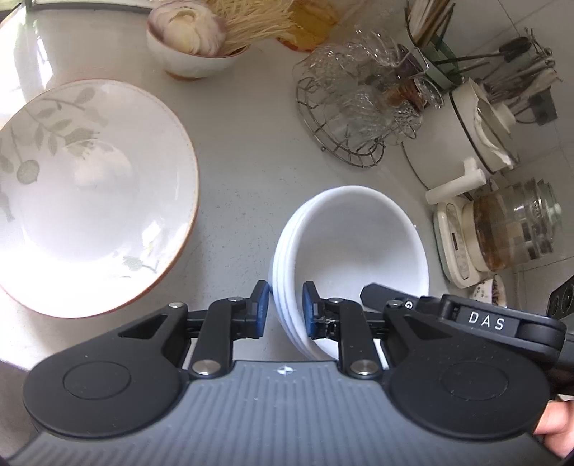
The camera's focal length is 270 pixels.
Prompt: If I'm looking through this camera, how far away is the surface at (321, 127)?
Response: Close to 33.6 centimetres.

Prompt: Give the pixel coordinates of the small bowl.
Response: (194, 54)

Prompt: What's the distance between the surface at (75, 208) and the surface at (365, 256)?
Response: Roughly 23.8 centimetres.

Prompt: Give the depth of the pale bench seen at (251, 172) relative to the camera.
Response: It's about 27.4 centimetres away.

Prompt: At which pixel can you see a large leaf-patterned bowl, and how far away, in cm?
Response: (93, 194), 17.9 centimetres

